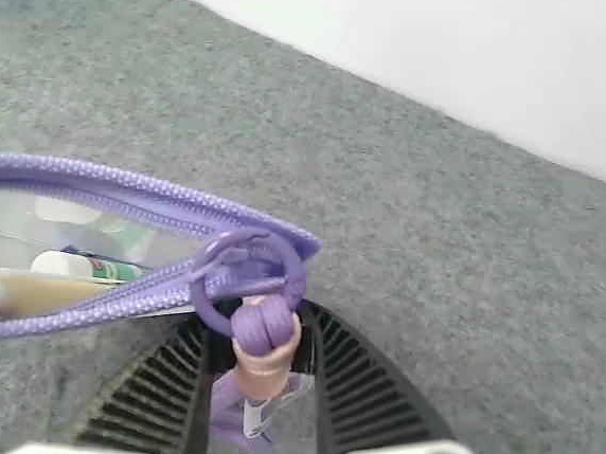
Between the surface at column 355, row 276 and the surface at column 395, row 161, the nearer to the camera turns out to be the surface at column 355, row 276.
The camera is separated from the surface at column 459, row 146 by 0.433m.
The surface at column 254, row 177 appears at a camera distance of 0.377m.
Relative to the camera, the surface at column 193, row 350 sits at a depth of 0.107m.
